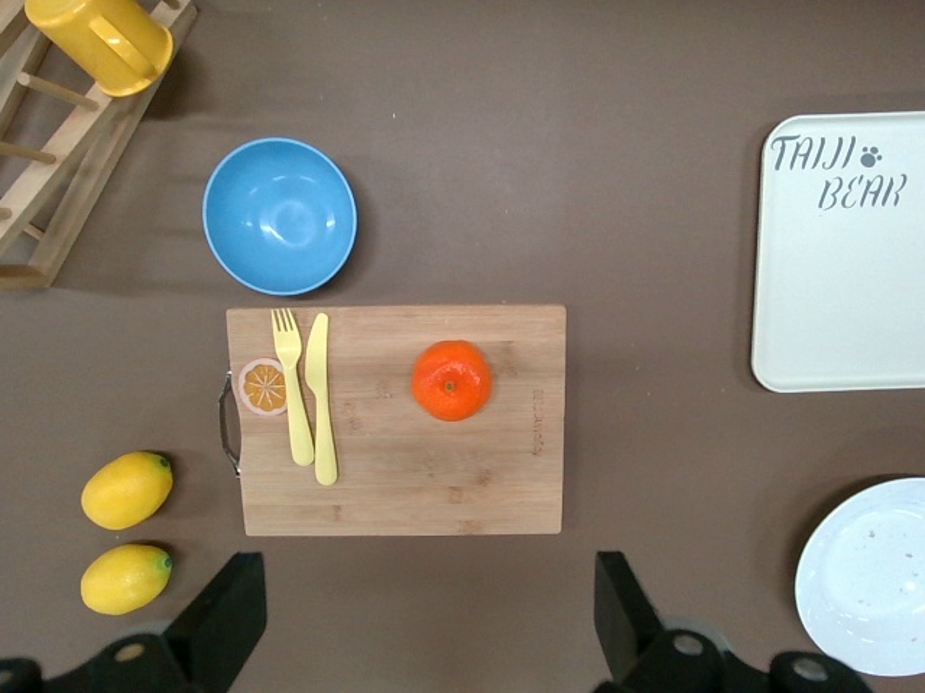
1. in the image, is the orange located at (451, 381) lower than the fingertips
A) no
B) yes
A
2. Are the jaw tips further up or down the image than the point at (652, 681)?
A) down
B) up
B
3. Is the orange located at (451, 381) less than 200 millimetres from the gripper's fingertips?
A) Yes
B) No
B
